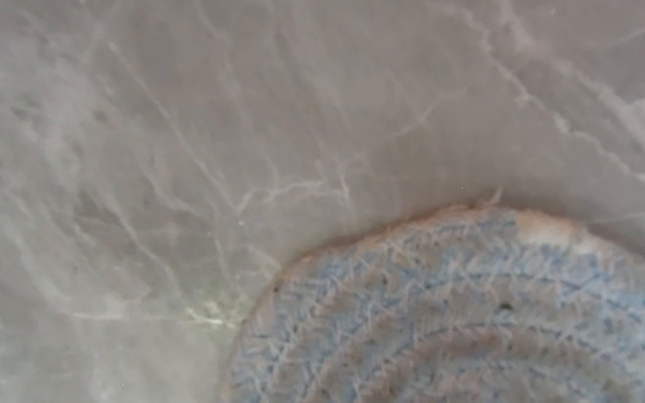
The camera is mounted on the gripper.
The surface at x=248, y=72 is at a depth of 10 centimetres.
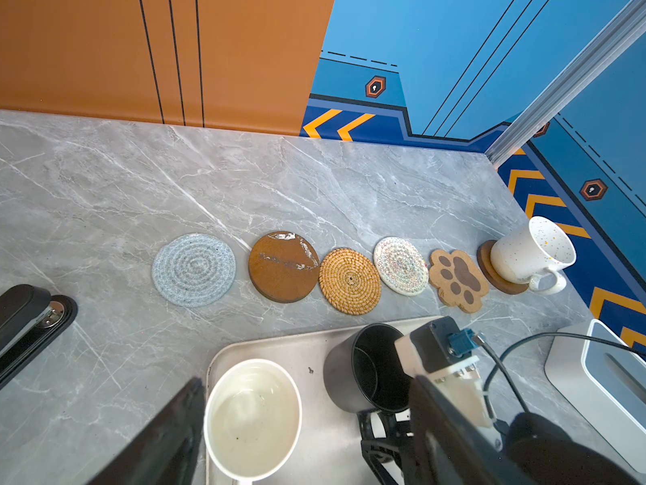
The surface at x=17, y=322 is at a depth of 24 centimetres.
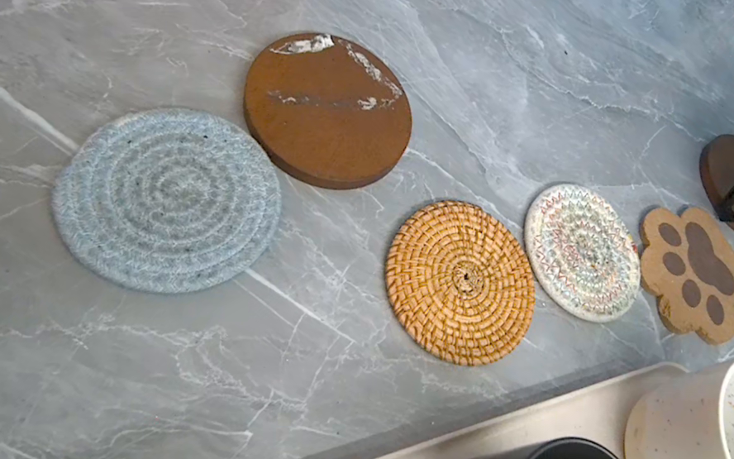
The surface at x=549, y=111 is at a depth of 46 centimetres.
